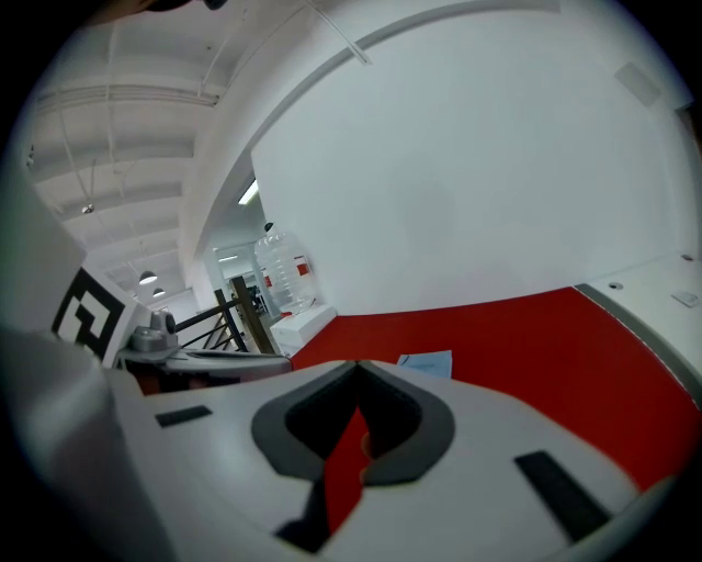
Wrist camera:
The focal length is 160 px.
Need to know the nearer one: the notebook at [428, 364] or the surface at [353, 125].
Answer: the notebook at [428, 364]
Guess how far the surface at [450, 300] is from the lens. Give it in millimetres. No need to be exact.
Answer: 642 mm
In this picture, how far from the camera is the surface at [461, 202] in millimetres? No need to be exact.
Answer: 517 mm
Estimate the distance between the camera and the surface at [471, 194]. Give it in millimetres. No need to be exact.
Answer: 491 mm
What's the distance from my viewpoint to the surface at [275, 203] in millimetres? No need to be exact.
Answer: 991 mm
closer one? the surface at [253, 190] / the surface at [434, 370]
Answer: the surface at [434, 370]
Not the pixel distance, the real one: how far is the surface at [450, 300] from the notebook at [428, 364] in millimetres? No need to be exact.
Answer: 362 mm
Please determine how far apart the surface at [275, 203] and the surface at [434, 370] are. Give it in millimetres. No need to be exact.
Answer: 1210 mm
